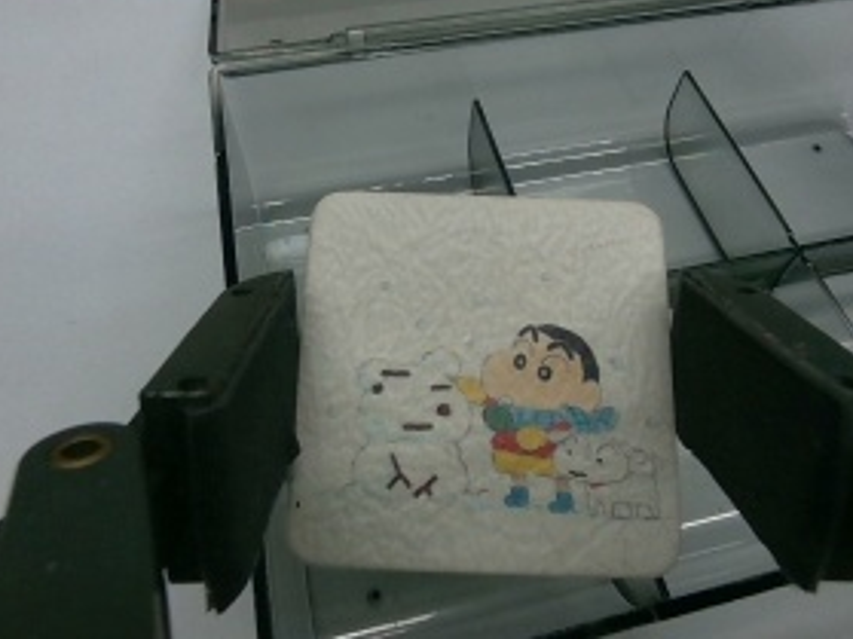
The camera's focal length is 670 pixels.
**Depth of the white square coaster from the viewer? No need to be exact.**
about 86 millimeters

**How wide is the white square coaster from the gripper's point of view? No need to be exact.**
about 49 millimeters

